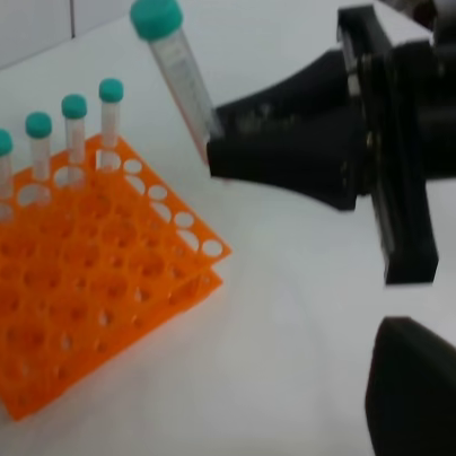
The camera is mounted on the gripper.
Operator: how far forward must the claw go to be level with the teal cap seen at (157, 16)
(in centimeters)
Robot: Roughly 18 cm
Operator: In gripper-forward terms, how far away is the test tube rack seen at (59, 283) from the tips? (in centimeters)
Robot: Roughly 36 cm
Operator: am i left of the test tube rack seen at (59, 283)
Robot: No
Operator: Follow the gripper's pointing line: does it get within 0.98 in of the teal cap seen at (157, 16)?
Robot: No
